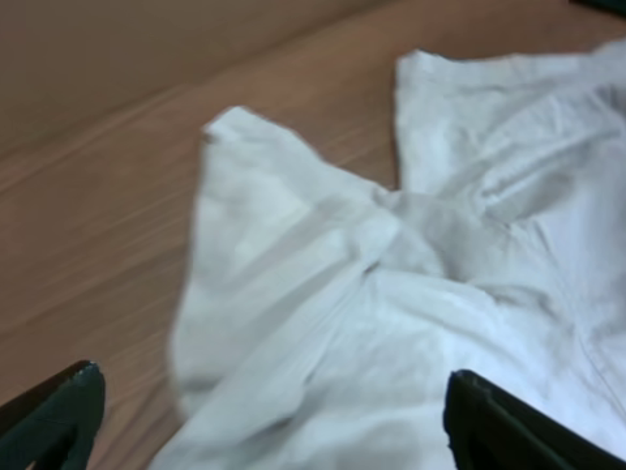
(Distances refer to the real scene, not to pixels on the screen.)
Question: How far from pixel 514,201 is pixel 71,248?
Answer: About 14.2 in

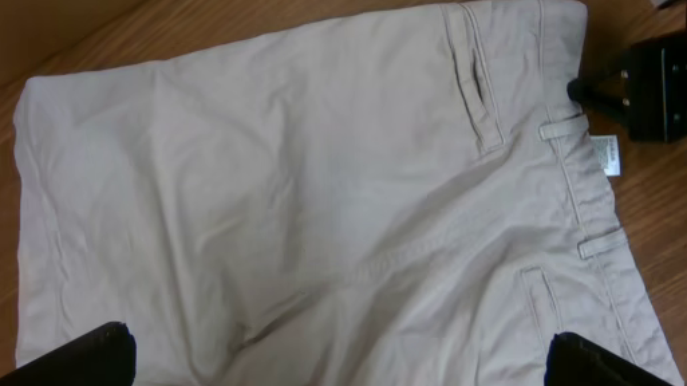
Question: How far from pixel 43,203 is pixel 314,130?
Answer: About 9.8 in

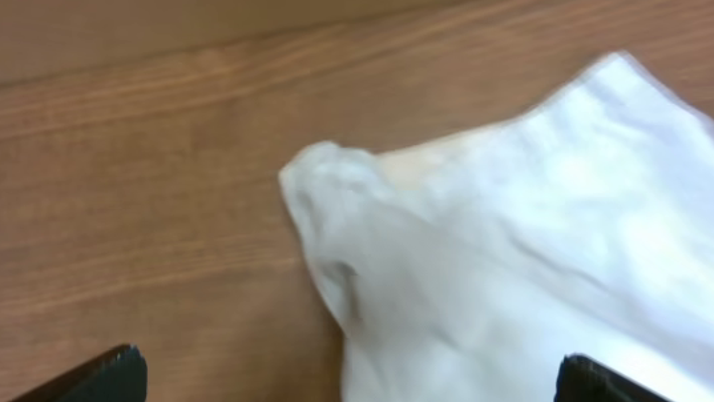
Question: How far from pixel 161,288 is pixel 656,345?
Answer: About 10.9 in

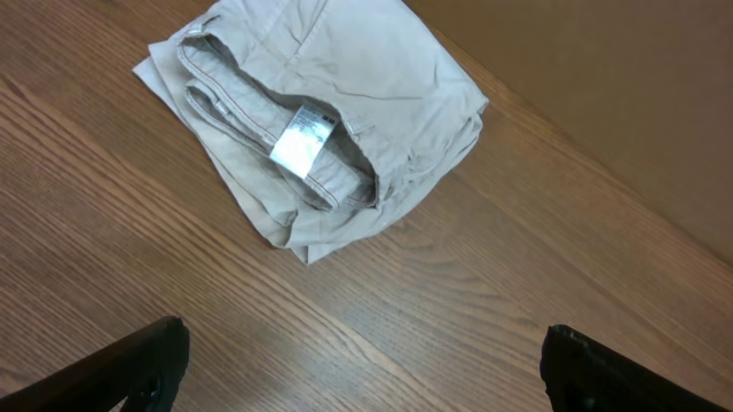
Question: How far from pixel 242,291 is pixel 641,254?
Answer: About 19.7 in

